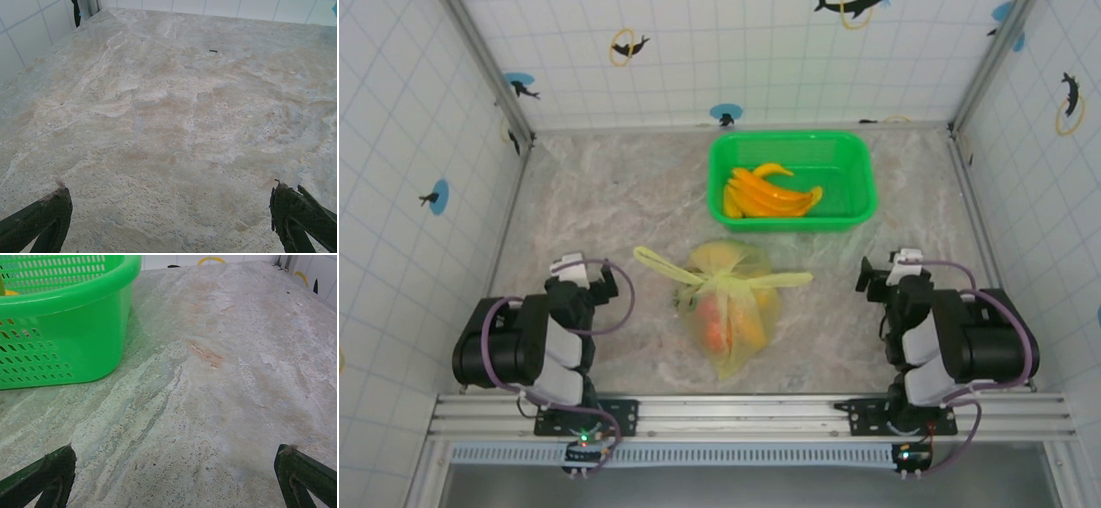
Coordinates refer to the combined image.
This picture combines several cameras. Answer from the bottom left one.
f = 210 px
How far is the pale marbled table at (226, 386) to the spot at pixel (3, 323)? Use millimetres. Number only.
Answer: 171
What's the camera's distance to the spot at pixel (173, 393)? Use millimetres. Number only.
Answer: 183
Next, the distance between the spot at pixel (266, 500) and the spot at pixel (173, 393). Use millimetres. Number only.
Answer: 102
Please report the distance between the lens and the spot at pixel (3, 323). Use millimetres. Number only.
Answer: 129
Tell me the distance from the viewpoint to the pale marbled table at (226, 386). Use millimetres. Number only.
Answer: 185
Depth estimate for the spot at pixel (49, 480), please. Use millimetres. Number only.
Answer: 77
What is the depth value of the spot at pixel (120, 435)? Use millimetres. Number only.
Answer: 157
Estimate the depth separation of the spot at pixel (131, 405) relative to the spot at pixel (266, 500). Use millimetres. Number only.
Answer: 56
